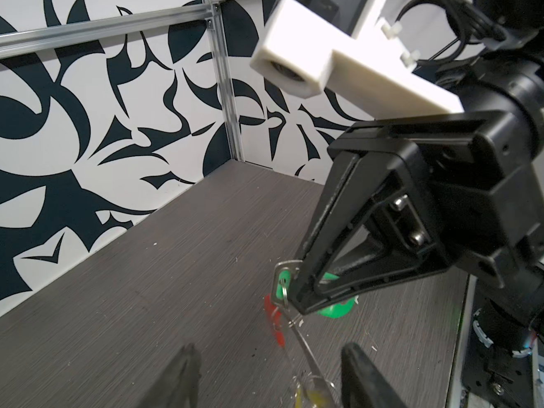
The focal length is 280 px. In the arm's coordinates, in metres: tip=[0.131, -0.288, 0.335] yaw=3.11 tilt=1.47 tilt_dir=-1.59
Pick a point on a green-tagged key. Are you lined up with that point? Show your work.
Green-tagged key: at (279, 285)
Where the gripper would land if it went straight down: below the image
Gap right in the image ≈ 0.006 m
Gap up in the image ≈ 0.051 m
Image right, in the arm's axes = (cos(yaw), sin(yaw)) = (cos(3.11), sin(3.11)) = (-1.000, 0.032)
Image up, in the arm's axes = (-sin(yaw), cos(yaw)) = (-0.032, -1.000)
Move = gap right × image right + gap up × image up = 0.006 × (-1.000, 0.032) + 0.051 × (-0.032, -1.000) = (-0.008, -0.051) m
Goal = tip + move = (0.131, -0.288) + (-0.008, -0.051) = (0.123, -0.339) m
Length of the move = √((-0.008)² + (-0.051)²) = 0.052 m
Lined up (within 0.02 m)? 0.052 ≥ 0.02, so no
